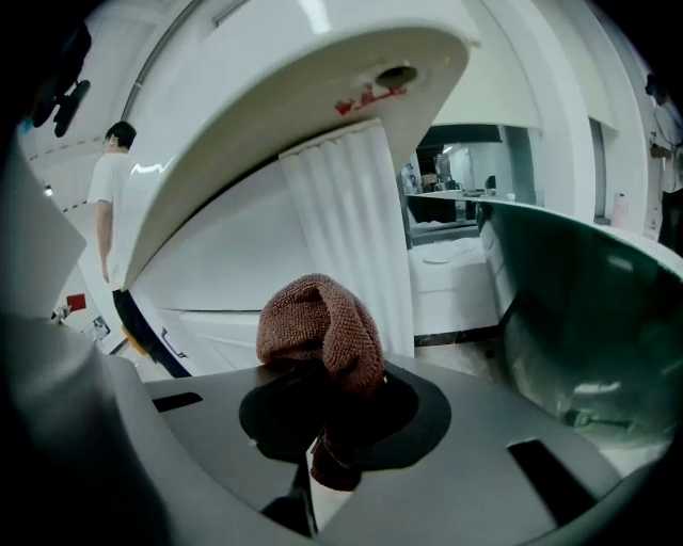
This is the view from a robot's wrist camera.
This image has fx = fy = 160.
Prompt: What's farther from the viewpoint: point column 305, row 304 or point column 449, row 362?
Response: point column 449, row 362

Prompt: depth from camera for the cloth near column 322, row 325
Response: around 0.079 m

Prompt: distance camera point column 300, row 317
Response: around 0.082 m

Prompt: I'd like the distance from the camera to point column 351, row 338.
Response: around 0.066 m

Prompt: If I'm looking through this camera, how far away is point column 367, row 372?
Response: around 0.064 m

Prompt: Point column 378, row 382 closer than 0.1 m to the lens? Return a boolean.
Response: true

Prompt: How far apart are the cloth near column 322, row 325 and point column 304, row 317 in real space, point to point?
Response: around 0.011 m

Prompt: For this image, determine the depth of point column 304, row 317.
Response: around 0.082 m

